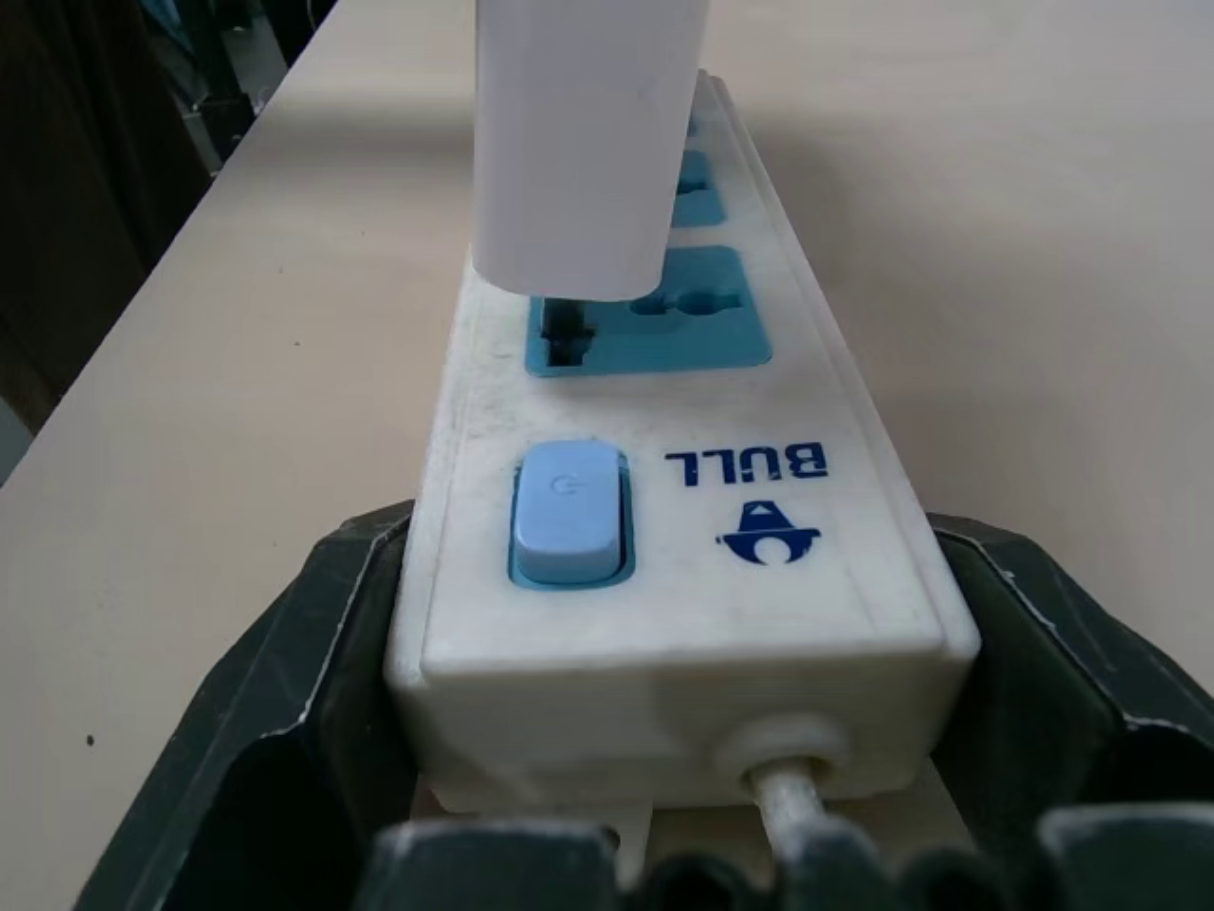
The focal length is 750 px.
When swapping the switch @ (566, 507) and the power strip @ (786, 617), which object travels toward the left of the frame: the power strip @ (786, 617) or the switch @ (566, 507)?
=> the power strip
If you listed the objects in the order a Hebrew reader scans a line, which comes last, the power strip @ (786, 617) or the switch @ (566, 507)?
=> the switch
